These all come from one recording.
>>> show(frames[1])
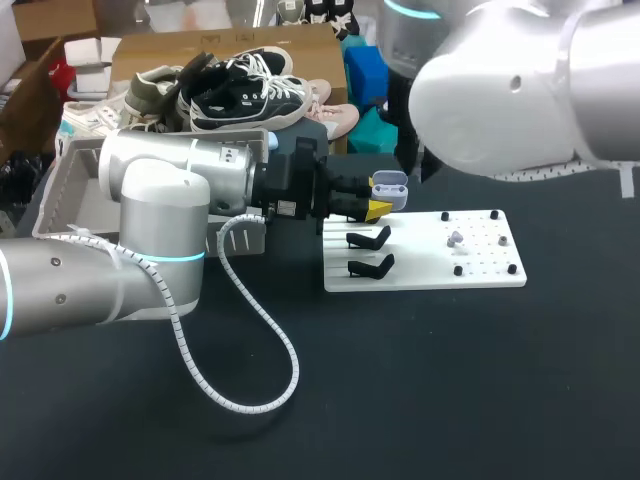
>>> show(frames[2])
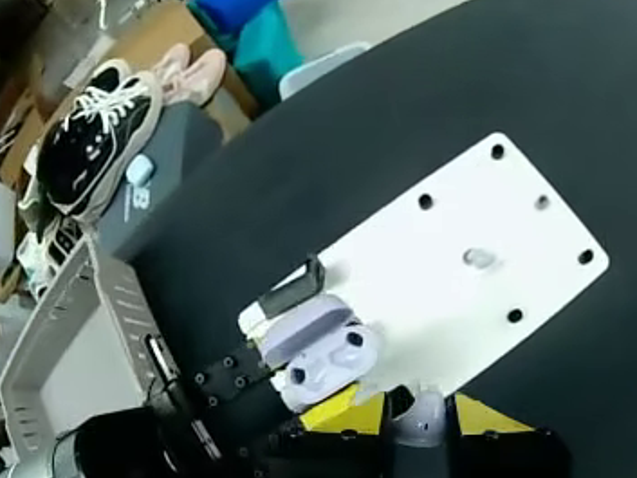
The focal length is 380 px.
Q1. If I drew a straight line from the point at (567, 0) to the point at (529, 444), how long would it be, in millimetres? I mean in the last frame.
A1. ~509mm

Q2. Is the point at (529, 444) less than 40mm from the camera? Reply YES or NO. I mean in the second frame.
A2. NO.

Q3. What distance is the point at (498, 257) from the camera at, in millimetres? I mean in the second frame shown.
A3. It's about 282mm away.

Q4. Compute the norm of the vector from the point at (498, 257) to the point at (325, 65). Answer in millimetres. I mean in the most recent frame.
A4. It comes to 1010mm.

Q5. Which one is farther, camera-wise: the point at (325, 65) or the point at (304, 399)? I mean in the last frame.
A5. Looks like the point at (325, 65).

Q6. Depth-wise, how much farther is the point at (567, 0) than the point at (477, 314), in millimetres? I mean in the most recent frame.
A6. Looks like 58mm.

